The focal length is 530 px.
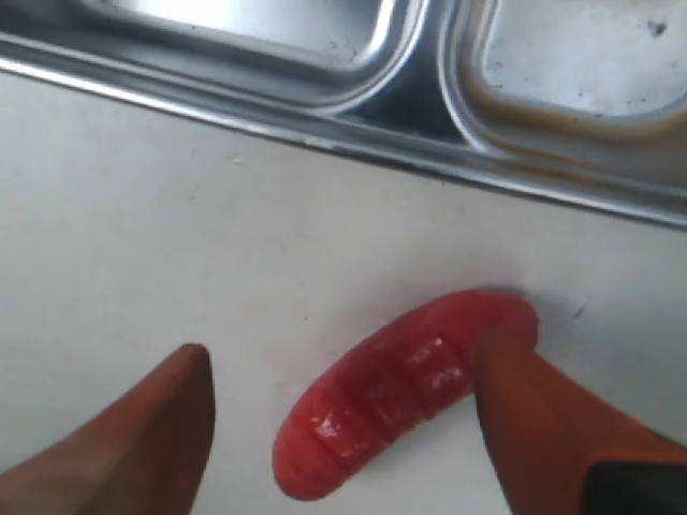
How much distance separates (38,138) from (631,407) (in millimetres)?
206

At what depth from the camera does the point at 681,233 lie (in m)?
0.15

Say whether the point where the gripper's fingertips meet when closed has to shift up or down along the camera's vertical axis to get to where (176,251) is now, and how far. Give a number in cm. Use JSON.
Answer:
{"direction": "up", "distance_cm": 2.8}

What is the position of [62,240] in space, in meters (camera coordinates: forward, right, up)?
(0.180, -0.094, -0.002)

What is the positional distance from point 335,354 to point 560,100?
0.10m

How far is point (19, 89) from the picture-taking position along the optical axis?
168 millimetres

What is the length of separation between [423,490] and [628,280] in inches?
3.76

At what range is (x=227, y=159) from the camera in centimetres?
16.3

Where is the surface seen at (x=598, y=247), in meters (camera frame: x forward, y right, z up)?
(0.155, 0.075, -0.004)

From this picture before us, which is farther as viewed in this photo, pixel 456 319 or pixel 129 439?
pixel 456 319

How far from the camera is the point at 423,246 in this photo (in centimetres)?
16.1

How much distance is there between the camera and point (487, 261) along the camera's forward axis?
6.31 inches

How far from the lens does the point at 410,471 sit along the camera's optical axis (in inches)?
7.06

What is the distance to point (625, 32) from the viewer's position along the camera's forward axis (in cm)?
14.1

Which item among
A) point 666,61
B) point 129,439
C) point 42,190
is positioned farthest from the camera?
point 42,190

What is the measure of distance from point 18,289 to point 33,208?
0.03 metres

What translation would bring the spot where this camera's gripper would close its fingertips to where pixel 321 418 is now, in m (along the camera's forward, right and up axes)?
(0.033, -0.007, -0.020)

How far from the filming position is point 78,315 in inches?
7.29

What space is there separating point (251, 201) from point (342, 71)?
0.160 ft

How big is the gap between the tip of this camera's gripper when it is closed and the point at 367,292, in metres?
0.05

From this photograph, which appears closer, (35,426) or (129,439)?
(129,439)

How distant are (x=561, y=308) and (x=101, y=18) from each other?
0.16 meters

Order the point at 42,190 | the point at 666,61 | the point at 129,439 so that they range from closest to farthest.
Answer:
the point at 129,439 → the point at 666,61 → the point at 42,190

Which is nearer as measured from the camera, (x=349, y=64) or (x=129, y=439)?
(x=129, y=439)

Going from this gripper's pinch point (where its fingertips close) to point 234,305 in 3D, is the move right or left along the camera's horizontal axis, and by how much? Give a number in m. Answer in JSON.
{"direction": "left", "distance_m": 0.037}

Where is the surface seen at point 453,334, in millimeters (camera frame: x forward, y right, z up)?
(146, 31, -28)

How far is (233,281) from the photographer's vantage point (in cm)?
17.3
